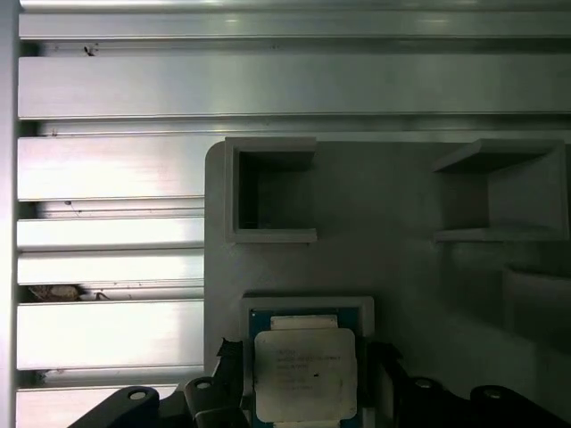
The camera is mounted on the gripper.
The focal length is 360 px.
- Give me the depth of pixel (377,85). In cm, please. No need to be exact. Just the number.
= 18
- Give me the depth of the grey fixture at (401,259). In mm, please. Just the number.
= 165
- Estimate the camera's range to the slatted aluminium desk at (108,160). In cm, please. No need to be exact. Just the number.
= 17
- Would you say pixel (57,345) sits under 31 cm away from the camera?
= Yep.
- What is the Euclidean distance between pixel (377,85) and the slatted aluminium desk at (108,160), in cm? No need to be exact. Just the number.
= 14
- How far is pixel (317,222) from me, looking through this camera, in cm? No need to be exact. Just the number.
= 16
